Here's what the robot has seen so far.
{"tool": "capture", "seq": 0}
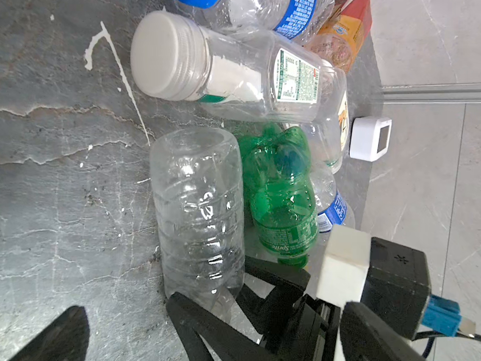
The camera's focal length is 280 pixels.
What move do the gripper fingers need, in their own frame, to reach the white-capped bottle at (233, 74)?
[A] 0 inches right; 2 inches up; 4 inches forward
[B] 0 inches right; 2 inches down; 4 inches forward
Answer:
A
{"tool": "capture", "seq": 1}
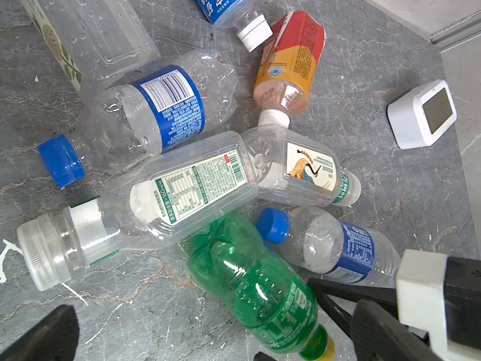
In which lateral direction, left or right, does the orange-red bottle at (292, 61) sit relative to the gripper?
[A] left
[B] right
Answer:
B
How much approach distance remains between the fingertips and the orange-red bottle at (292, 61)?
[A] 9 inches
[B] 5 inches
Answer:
A
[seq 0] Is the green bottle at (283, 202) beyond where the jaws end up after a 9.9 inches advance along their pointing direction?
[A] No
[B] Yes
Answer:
A
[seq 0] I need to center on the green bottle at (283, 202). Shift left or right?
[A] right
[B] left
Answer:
A
